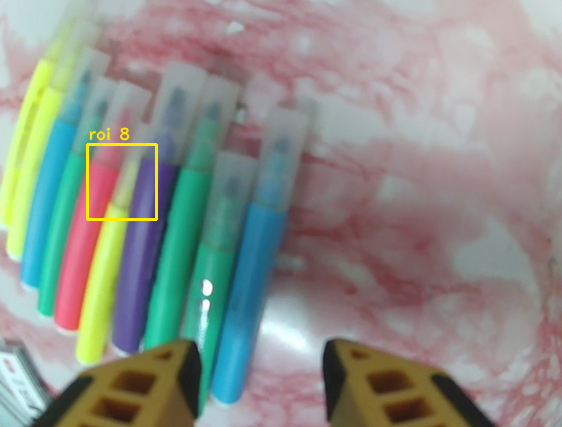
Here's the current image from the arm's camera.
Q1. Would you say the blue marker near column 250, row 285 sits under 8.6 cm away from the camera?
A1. nope

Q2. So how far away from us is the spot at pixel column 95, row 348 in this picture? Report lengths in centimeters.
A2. 13.3 cm

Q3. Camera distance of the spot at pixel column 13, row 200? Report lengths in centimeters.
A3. 12.6 cm

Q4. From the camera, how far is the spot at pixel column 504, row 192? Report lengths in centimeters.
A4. 11.9 cm

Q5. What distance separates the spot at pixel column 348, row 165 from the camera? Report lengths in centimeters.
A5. 12.3 cm

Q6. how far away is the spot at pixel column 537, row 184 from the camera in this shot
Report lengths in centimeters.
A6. 11.6 cm

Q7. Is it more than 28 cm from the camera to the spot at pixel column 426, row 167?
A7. nope

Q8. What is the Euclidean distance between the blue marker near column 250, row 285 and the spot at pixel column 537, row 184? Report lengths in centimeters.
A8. 14.2 cm

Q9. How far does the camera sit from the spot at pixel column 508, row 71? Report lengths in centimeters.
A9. 10.9 cm

